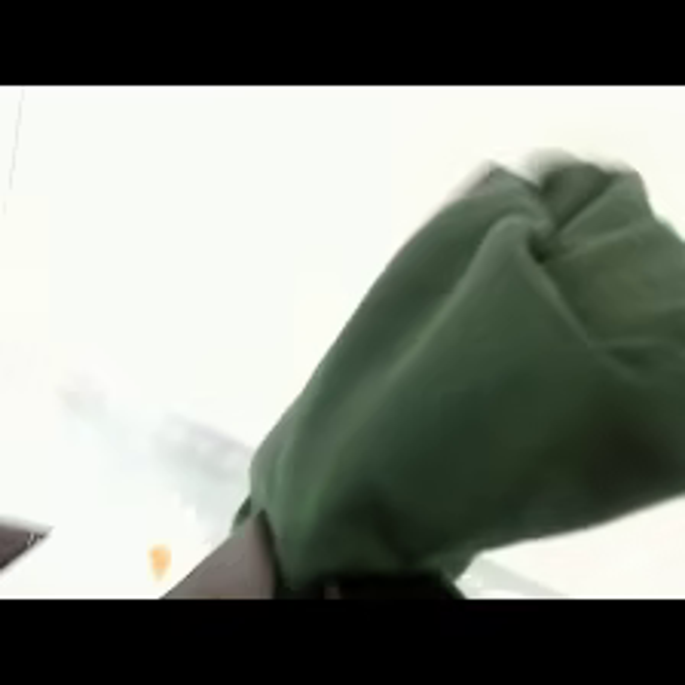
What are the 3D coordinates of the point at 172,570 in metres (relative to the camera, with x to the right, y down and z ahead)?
(-0.110, 0.167, 0.616)

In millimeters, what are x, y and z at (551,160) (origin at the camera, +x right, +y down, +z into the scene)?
(135, -117, 373)

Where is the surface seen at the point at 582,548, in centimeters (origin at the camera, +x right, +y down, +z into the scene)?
(15.6, 9.2, 38.5)

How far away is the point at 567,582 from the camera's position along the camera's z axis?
396 millimetres

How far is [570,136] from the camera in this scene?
367mm

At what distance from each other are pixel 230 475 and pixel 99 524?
197 mm

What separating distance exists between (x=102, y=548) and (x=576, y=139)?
1.796 feet

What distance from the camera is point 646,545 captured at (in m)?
0.365

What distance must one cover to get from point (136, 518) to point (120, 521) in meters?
0.024

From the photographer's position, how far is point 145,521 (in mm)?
641

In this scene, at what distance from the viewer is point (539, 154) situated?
0.376 meters

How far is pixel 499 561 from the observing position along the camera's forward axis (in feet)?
1.366

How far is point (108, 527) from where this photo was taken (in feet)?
2.229

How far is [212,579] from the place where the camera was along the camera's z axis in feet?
0.449

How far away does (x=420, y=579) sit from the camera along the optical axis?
0.453ft
